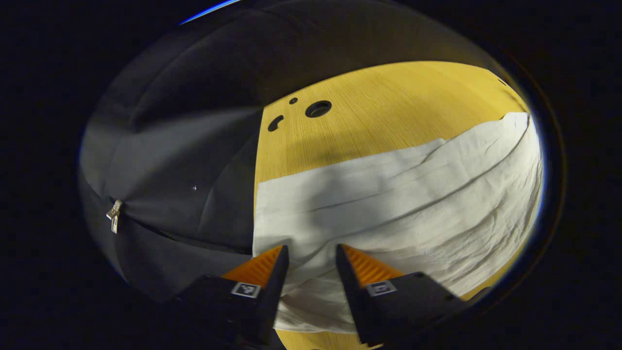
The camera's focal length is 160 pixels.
(1) What's the straight distance from the surface at (185,178) over to the surface at (324,77), in cm? A rough figure will do.
Solution: Approximately 47 centimeters.
(2) What's the straight distance from the surface at (215,203) over to the surface at (295,216), in cm? A rough figure will do.
Solution: Approximately 32 centimeters.
(3) What's the straight distance from the surface at (188,132) over to the surface at (350,160), in cm? A rough figure will do.
Solution: Approximately 39 centimeters.
(4) How much distance separates the camera from the surface at (350,160), in cm? A rough figure will do.
Solution: Close to 19 centimeters.
(5) Farther one, the surface at (324,77) or the surface at (295,216)?
Solution: The surface at (324,77), it's more distant.
